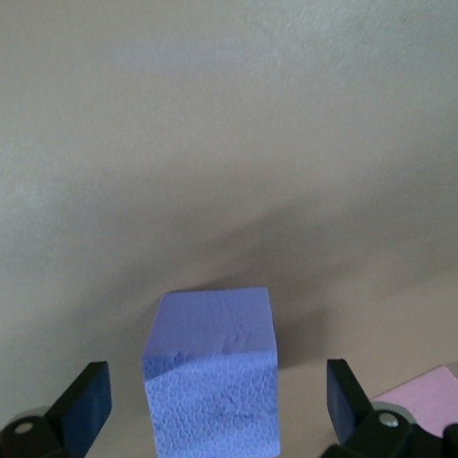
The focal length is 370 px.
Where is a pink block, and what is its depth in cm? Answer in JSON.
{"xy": [435, 396], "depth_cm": 21.9}
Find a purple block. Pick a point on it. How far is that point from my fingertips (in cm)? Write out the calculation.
Where the fingertips would meet: pixel (219, 364), depth ≈ 16.4 cm
Purple block: pixel (210, 352), depth ≈ 14.4 cm
Ahead = object depth − fingertip depth = 14.4 − 16.4 = -2.0 cm
Right of the fingertips ≈ -0.2 cm
Down from the fingertips ≈ -1.2 cm
Total distance = √(ahead² + right² + down²) = √((-2.0)² + (-0.2)² + (-1.2)²) = 2.3 cm
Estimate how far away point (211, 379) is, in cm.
14.3
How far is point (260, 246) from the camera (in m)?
0.200
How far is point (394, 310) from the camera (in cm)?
21.5
